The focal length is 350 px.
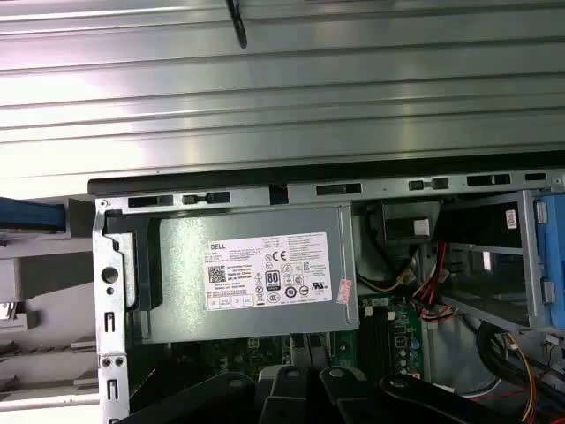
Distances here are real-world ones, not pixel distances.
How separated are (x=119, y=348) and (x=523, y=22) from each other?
0.507 m

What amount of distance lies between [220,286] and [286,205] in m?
0.064

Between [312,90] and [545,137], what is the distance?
0.873ft

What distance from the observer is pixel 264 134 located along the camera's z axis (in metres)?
0.381

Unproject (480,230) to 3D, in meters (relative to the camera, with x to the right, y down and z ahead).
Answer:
(0.153, 0.011, 0.268)

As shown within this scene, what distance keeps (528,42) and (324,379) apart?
1.509ft

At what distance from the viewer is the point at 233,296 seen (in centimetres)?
21.5

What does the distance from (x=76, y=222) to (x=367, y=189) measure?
0.284 m

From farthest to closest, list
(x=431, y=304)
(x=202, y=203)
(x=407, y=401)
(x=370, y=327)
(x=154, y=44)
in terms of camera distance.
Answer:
1. (x=154, y=44)
2. (x=370, y=327)
3. (x=431, y=304)
4. (x=202, y=203)
5. (x=407, y=401)

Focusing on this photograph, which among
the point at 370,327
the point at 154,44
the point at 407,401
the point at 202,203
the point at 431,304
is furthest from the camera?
the point at 154,44

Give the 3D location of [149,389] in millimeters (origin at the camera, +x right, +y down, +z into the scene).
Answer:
(-95, 123, 248)

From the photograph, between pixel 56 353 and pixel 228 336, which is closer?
pixel 228 336

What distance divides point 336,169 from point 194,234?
3.76 inches

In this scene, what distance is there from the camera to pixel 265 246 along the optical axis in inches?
8.49

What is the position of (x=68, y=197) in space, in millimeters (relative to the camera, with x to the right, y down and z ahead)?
(-209, -19, 338)

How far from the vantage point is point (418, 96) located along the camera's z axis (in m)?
0.385

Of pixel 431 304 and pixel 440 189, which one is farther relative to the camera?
pixel 431 304

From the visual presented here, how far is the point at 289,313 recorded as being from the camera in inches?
8.45

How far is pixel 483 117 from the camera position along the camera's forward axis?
0.386 m

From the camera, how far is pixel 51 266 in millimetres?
264

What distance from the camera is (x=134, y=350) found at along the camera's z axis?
0.208m

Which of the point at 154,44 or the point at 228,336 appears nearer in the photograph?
the point at 228,336

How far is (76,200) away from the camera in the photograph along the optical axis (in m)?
0.341
